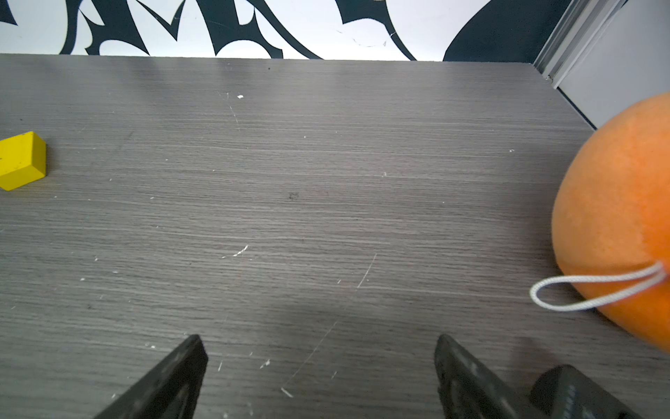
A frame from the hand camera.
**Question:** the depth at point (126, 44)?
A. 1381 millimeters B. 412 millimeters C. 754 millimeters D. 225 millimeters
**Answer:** B

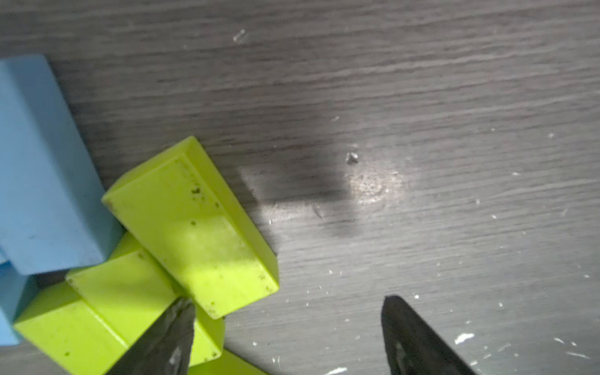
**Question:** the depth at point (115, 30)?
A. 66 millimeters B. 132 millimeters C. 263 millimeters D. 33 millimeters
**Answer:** A

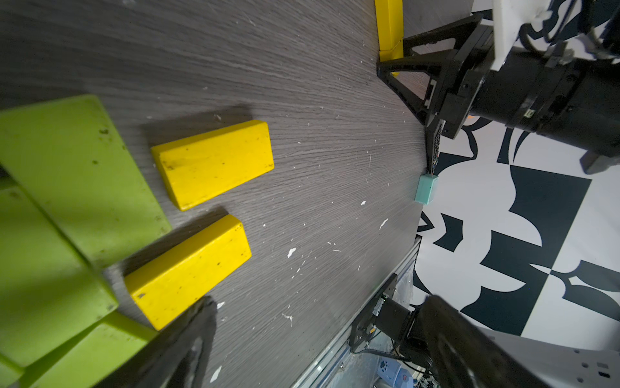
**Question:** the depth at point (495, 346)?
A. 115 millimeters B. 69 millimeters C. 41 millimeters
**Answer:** B

